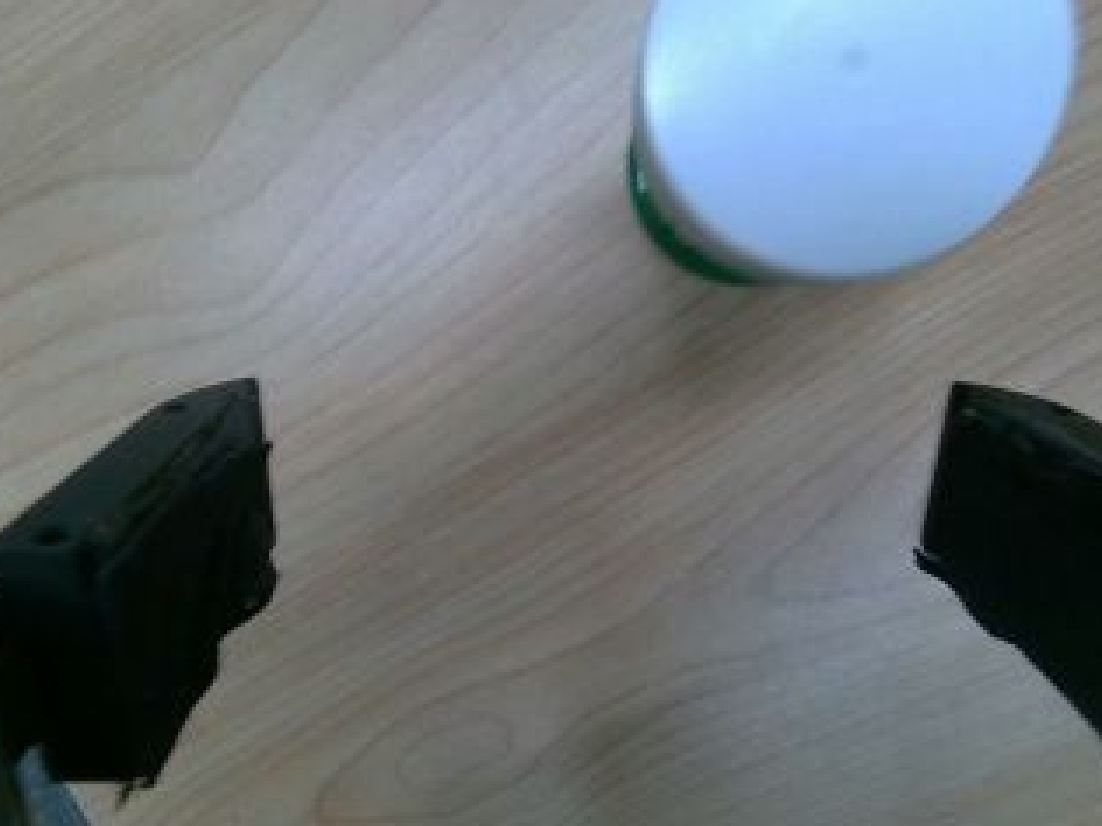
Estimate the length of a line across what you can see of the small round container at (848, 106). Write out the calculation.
True size ≈ 3.9 cm
Edges: (634, 134), (1054, 134)
Size in pixels = 1054 − 634 = 420 px
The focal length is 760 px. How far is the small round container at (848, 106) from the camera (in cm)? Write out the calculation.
Distance = focal length × true size ÷ size in pixels = 760 × 3.9 ÷ 420 = 7.1 cm
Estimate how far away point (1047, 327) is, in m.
0.123
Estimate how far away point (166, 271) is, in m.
0.139
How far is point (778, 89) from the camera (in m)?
0.073
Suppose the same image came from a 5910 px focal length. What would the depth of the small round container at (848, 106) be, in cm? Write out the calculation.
Distance = focal length × true size ÷ size in pixels = 5910 × 3.9 ÷ 420 = 54.9 cm
